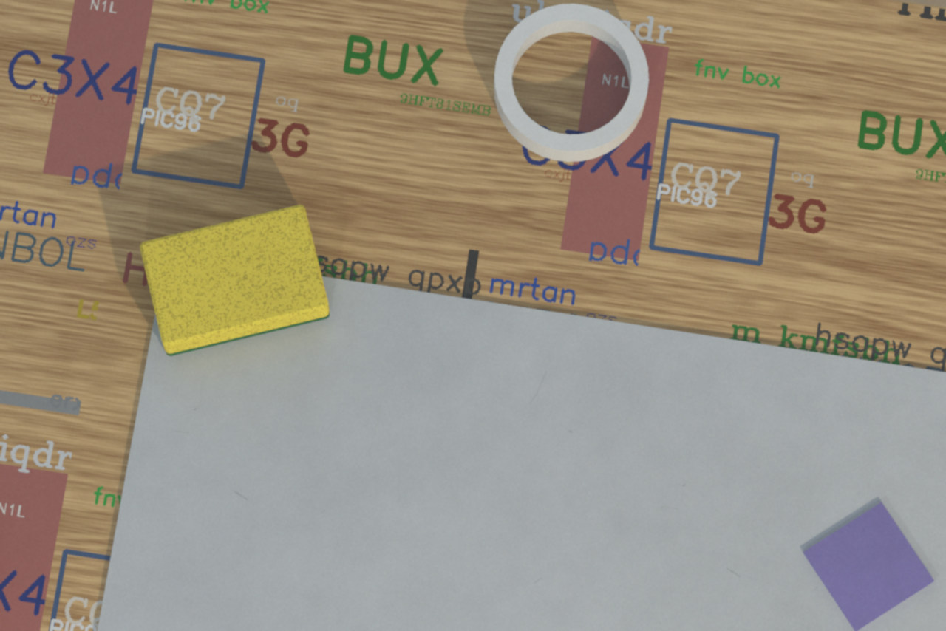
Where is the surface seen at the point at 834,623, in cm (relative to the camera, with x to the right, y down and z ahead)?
(22.3, 19.0, 212.0)

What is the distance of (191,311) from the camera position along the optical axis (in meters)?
2.129

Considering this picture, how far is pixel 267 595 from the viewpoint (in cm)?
212.0

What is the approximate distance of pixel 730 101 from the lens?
86.59 inches

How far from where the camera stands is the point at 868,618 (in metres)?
2.118

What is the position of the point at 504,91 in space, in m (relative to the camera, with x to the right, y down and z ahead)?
(0.020, -0.142, 2.174)

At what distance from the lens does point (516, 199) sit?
2183mm

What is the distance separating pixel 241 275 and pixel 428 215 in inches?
5.12

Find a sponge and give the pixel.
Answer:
[235, 280]

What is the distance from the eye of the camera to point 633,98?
2.174 m

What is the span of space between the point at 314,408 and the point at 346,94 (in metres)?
0.207

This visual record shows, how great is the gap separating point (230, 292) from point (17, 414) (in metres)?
0.155

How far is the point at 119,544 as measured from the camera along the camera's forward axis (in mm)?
2126

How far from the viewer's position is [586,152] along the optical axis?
2172 mm

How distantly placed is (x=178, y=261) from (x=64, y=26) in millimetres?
186
